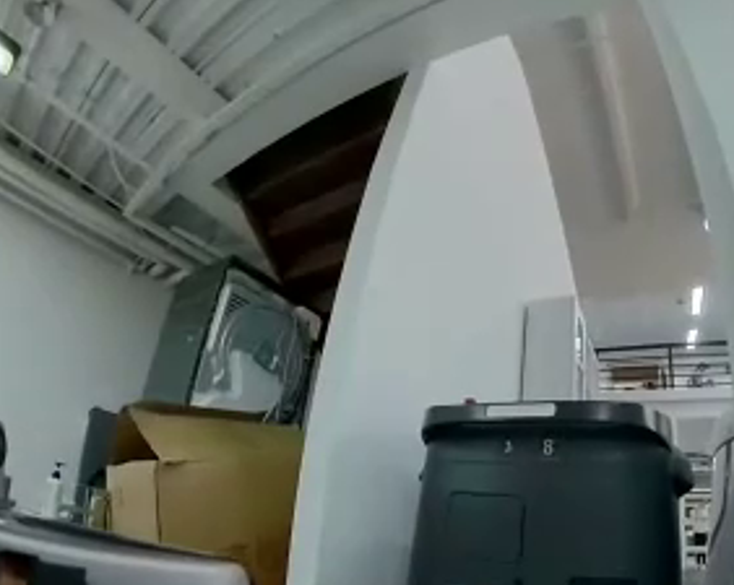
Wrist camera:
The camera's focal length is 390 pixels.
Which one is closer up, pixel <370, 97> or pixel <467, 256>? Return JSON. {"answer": "pixel <467, 256>"}
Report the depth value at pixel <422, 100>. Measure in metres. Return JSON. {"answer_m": 1.34}
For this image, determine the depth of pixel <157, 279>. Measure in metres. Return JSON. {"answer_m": 3.30}
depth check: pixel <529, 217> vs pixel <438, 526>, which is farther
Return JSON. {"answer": "pixel <529, 217>"}
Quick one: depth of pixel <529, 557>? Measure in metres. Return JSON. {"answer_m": 0.51}
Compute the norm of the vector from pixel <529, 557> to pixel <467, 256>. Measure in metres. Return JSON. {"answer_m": 1.10}
